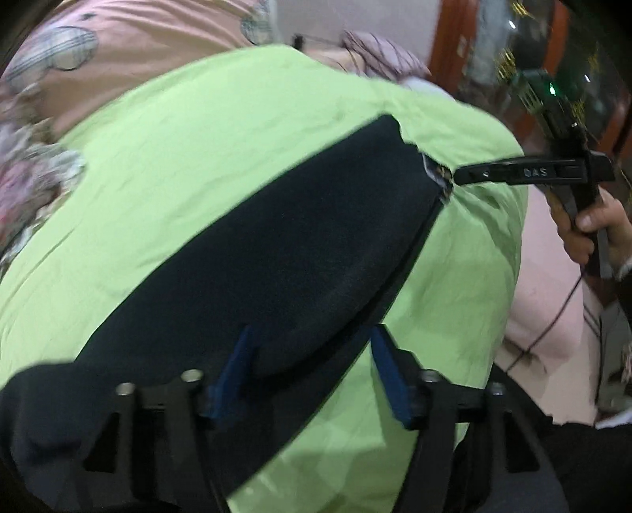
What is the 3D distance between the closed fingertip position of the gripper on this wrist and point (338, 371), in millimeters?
32

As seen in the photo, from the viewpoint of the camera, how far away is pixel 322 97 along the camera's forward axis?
1.081ft

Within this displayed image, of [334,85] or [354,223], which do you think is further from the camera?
[334,85]

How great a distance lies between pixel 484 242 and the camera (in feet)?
0.622

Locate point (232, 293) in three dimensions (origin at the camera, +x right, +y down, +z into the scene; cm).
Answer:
(-5.0, 1.7, 14.7)

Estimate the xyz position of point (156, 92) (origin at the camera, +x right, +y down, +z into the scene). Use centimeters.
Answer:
(-30.0, -33.4, 30.8)

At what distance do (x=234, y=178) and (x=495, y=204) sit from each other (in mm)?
275

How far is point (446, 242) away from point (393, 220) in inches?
2.20

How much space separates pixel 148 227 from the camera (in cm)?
19.4

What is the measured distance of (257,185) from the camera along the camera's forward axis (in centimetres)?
21.7

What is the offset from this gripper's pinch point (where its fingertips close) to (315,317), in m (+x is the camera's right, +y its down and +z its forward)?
(0.002, -0.004, 0.011)

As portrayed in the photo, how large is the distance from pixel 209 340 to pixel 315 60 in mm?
650

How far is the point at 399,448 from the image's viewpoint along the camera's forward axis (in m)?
0.111

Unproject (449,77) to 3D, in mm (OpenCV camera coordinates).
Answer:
(927, -1267, 1071)

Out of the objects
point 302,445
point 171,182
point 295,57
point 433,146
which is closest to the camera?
point 302,445

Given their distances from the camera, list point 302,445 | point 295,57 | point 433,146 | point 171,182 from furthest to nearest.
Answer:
1. point 295,57
2. point 433,146
3. point 171,182
4. point 302,445

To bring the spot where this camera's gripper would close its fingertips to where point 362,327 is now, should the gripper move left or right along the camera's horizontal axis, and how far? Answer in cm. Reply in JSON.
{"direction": "right", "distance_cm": 3.2}

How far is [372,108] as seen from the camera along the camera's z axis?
32.4 cm

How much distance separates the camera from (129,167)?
0.236 meters

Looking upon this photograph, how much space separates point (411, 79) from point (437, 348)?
4.801ft

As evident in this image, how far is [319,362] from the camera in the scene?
0.135 metres

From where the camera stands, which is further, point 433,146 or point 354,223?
point 433,146

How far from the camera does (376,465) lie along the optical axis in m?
0.107

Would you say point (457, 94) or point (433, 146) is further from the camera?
point (457, 94)

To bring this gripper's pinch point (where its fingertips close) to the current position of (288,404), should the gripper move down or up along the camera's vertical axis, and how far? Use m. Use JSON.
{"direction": "down", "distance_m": 0.044}

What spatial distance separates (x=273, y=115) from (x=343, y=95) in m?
0.147

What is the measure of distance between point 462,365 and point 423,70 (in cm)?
154.7
